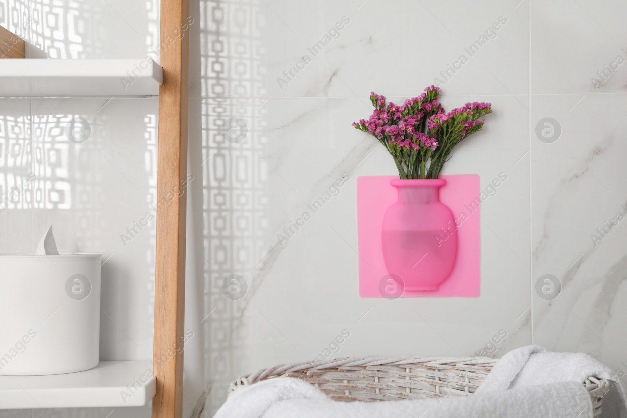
Q: Looking at this picture, how long is the pink silicone vase at (x=419, y=235)? In inches, please. A rough figure will do. Don't use digits.
A: five inches
